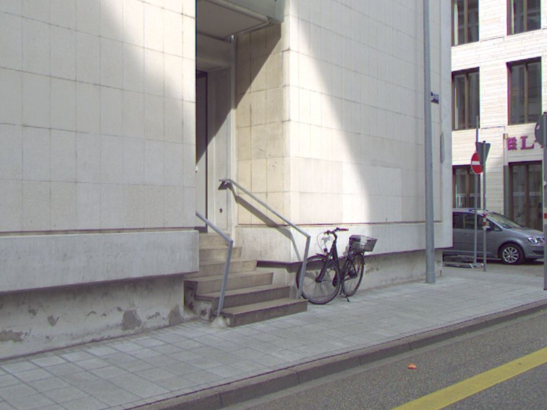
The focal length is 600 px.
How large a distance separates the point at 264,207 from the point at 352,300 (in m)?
1.90

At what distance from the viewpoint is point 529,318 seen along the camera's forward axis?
29.7 feet

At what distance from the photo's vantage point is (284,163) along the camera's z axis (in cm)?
899

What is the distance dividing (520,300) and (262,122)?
4.98m

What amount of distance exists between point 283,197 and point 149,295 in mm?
2899

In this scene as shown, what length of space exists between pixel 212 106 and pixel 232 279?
3082mm

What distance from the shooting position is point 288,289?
8576mm

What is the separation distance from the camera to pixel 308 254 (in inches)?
355

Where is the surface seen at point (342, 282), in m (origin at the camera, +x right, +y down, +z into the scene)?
(1.11, 1.22, 10.08)

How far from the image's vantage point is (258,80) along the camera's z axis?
9.26 m

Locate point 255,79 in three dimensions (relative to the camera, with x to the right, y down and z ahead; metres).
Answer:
(-0.29, -1.87, 9.27)

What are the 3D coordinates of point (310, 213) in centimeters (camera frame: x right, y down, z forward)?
(55, 13, 927)

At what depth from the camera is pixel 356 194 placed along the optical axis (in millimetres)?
10347

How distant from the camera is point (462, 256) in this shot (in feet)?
56.8

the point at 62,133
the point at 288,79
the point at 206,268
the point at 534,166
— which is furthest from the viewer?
the point at 534,166

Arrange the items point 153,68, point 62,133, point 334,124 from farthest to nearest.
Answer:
point 334,124 → point 153,68 → point 62,133

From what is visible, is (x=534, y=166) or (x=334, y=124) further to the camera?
(x=534, y=166)

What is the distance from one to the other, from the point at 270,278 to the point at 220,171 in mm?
1992

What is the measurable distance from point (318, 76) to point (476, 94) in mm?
23307

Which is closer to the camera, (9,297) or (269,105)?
(9,297)

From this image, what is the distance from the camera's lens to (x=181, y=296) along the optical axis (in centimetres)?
728

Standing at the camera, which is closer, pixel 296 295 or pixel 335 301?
pixel 296 295

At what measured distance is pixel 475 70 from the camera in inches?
1127
